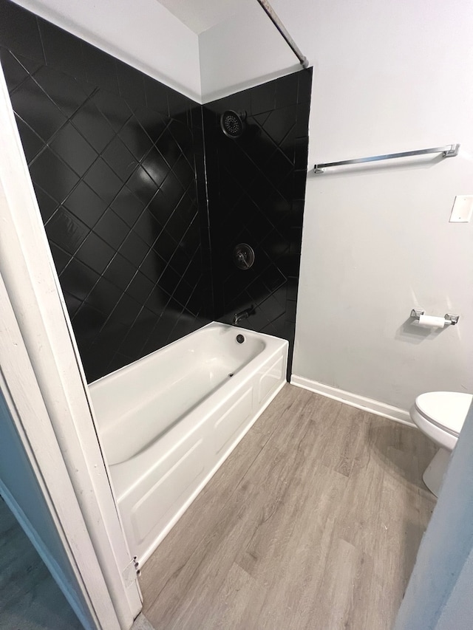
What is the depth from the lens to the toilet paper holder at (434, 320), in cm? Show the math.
Opposite edges: (409, 316), (457, 322)
True size across the line of sight ~ 27.2 cm
Size in the image = sqrt((457 - 409)**2 + (322 - 316)**2) = 48 px
Focal length ~ 240 px
Distance from the camera = focal length * true size / size in the image = 240 * 27.2 / 48 = 136.0 cm
